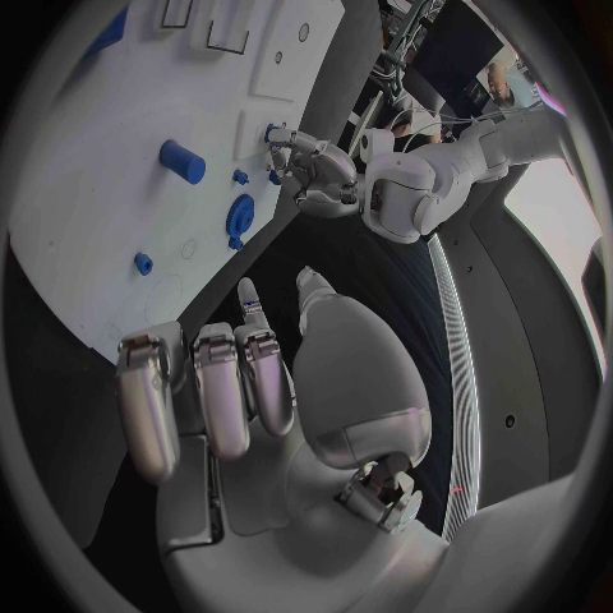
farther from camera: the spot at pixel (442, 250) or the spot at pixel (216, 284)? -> the spot at pixel (442, 250)
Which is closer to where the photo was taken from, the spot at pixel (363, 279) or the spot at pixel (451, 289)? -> the spot at pixel (363, 279)
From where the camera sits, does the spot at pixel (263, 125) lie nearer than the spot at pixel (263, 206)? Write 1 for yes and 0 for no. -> 1
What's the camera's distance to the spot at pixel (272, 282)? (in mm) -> 846 mm
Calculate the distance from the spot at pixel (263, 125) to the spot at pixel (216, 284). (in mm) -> 245 mm
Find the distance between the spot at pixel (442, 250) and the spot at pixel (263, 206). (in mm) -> 2754 mm
